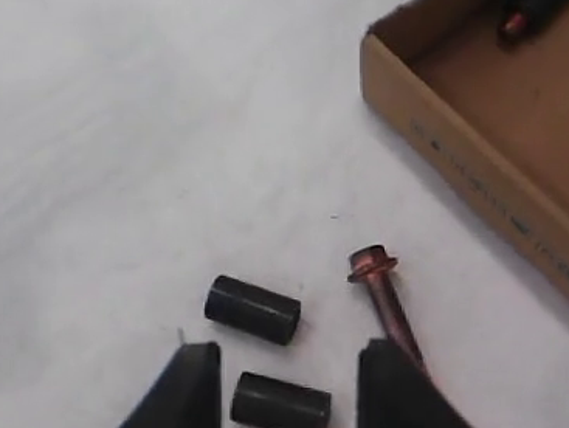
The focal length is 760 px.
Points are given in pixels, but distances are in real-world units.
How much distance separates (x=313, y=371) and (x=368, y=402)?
183 mm

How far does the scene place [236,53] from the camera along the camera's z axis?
312mm

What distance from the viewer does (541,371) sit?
0.268 meters

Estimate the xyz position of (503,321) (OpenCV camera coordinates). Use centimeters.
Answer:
(7.8, 3.8, 27.4)

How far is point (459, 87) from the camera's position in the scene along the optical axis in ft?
0.975

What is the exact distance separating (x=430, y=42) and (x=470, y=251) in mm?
86

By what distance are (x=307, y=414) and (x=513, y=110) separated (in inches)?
5.47

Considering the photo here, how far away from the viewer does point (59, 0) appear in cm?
32.6

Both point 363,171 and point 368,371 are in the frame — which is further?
point 363,171

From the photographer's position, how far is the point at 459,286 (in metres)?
0.278

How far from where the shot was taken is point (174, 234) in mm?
293

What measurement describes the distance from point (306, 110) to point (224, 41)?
0.048 metres

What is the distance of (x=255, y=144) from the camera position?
30.0 cm

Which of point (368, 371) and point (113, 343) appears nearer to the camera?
point (368, 371)

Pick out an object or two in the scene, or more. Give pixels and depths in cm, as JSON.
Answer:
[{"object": "bolt", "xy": [388, 307], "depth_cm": 26.8}, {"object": "box", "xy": [532, 220], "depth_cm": 24.5}]

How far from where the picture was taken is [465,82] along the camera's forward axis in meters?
0.298

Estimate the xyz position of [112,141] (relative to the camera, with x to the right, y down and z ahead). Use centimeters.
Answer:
(-7.0, -2.9, 30.6)

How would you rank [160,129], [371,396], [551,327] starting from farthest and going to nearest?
[160,129], [551,327], [371,396]
